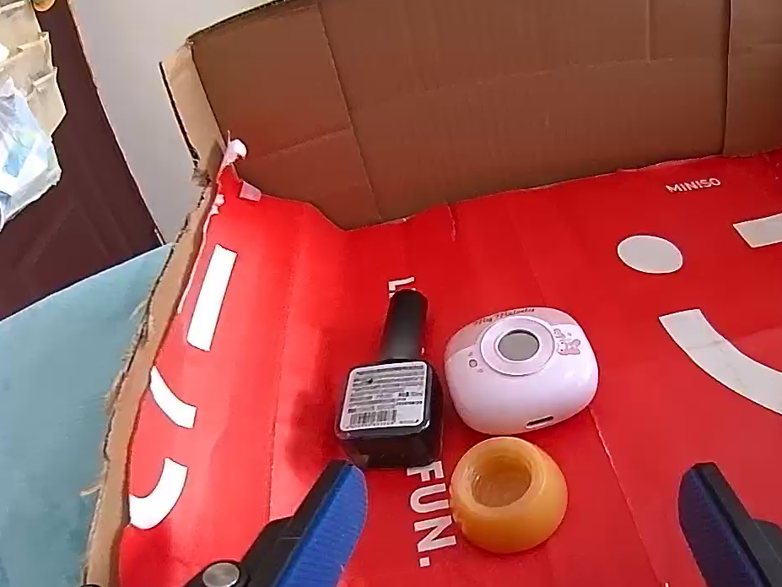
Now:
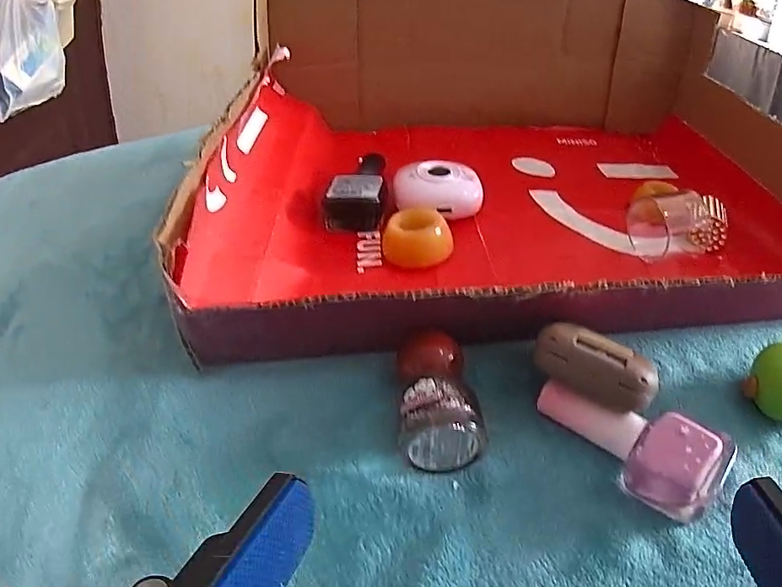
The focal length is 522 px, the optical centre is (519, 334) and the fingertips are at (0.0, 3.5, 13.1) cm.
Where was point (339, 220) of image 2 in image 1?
[371, 455]
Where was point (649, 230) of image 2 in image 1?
out of view
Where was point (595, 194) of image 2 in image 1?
[752, 298]
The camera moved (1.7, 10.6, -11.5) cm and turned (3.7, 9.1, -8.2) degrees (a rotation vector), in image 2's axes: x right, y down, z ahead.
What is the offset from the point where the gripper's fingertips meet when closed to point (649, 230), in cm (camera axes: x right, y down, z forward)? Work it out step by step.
Same point in image 1: out of view, so can't triangulate
Depth by eye ≈ 28.7 cm
Right of the camera ≈ 7.4 cm
Down from the camera ≈ -5.9 cm
From the fingertips = (right, down, depth) - fingertips = (7.4, -5.9, 28.7) - (0.0, 3.5, 13.1) = (7.4, -9.4, 15.6) cm
Between the fingers? no
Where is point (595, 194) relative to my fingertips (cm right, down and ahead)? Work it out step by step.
Same point in image 1: (752, 298)
Lens distortion: large, but it mostly cancels out here
With the camera's turn undone = (752, 298) rotated by (-3.7, -9.1, 8.2) degrees = (659, 359)
Disparity in y = 359 - 194 = 165 px
Pixels from centre = 359 - 334 = 25 px
Depth = (focal length × move down - pixels from centre × move ahead) / disparity = (522 × 10.6 - 25 × (-11.5)) / 165 = (5533.2 - (-287.5)) / 165 = 5820.7 / 165 = 35.3 cm
Right of the camera ≈ 5.3 cm
Down from the camera ≈ -9.8 cm
From the fingertips = (right, down, depth) - fingertips = (5.3, -9.8, 35.3) - (0.0, 3.5, 13.1) = (5.3, -13.3, 22.2) cm
Between the fingers? no
